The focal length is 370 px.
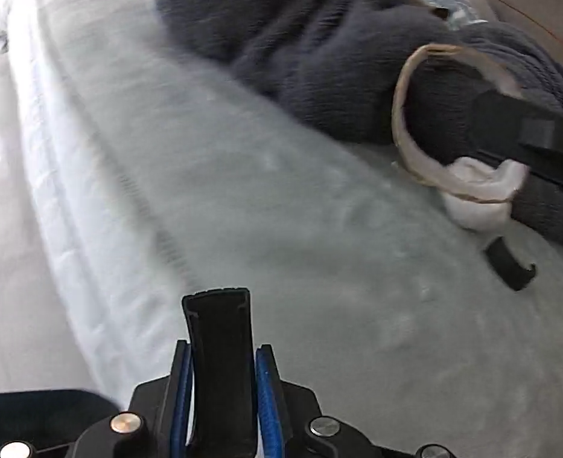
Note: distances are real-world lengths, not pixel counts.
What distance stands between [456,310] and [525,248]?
0.599 ft

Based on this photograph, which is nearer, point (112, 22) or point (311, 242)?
point (311, 242)

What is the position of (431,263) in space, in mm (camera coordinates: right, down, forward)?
(91, 19, 210)

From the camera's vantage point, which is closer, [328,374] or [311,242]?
[328,374]

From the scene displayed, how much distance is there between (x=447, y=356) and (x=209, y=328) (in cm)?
12.5

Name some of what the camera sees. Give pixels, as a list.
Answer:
- cardboard ring [405, 102]
- white wad [483, 199]

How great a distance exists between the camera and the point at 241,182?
202 millimetres

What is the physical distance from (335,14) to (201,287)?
21.4 centimetres

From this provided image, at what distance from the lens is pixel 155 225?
176mm

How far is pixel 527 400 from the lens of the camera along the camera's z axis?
16.4 cm

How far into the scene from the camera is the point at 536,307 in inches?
9.48

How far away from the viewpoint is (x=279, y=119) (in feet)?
0.845

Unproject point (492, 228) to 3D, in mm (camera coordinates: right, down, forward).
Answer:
(168, -4, 260)

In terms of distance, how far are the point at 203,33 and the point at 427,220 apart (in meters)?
0.222

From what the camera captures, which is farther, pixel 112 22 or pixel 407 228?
pixel 112 22

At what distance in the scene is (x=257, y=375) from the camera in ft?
0.330

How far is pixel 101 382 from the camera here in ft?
0.775

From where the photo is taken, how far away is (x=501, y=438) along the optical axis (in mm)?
141
